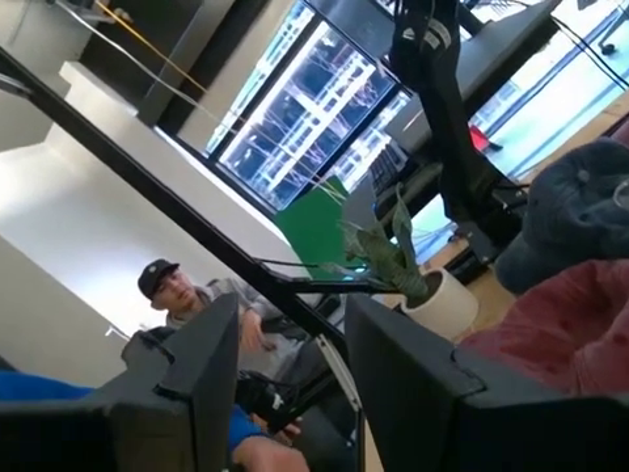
find the forward offset of the fabric @ x=609, y=359 from the fingertips along the gripper's axis
Measure in centimetres. Answer in JSON. Answer: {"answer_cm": 20.3}
Does the end effector need a leftward or rightward shift to align with the fabric @ x=609, y=359? Answer in JSON. Answer: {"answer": "right"}
